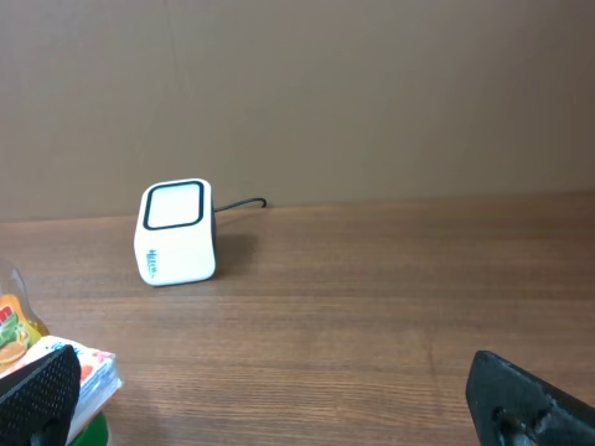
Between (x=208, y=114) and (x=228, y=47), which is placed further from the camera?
(x=208, y=114)

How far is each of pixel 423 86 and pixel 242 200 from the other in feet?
1.018

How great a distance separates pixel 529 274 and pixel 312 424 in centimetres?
28.3

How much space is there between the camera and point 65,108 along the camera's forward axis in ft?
1.934

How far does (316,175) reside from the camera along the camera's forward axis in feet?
2.014

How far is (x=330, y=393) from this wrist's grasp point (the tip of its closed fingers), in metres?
0.239

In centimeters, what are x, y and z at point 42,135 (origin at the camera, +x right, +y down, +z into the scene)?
(-40.5, -13.9, 61.2)

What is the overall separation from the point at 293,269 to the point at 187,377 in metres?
0.180

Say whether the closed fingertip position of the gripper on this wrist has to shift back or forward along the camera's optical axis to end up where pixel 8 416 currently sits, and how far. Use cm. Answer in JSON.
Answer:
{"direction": "back", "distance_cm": 2.8}

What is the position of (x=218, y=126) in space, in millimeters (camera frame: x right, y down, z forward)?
(-117, -142, 587)

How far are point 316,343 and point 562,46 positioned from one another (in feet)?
1.553

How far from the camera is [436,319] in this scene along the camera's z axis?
0.378 meters

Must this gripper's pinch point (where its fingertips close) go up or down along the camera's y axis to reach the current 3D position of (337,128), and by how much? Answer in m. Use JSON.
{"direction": "up", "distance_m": 0.170}

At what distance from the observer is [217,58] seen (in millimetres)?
543

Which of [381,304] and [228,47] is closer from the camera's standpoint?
[381,304]

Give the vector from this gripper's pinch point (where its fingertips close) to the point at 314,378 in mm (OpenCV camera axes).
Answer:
(19, 91, 230)

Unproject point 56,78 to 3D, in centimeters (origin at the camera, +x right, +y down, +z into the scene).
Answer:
(-35.6, -21.4, 56.9)

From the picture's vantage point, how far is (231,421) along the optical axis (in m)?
0.294

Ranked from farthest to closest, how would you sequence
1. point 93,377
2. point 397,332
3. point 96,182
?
point 96,182 > point 397,332 > point 93,377

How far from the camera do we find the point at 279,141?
0.593m

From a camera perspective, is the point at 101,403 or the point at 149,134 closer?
the point at 101,403

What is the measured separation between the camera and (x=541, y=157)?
0.580 metres

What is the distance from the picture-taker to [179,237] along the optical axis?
0.444m

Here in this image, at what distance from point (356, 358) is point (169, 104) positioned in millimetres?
441

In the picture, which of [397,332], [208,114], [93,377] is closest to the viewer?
[93,377]

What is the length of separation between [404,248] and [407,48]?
0.256 metres

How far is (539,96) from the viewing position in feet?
1.771
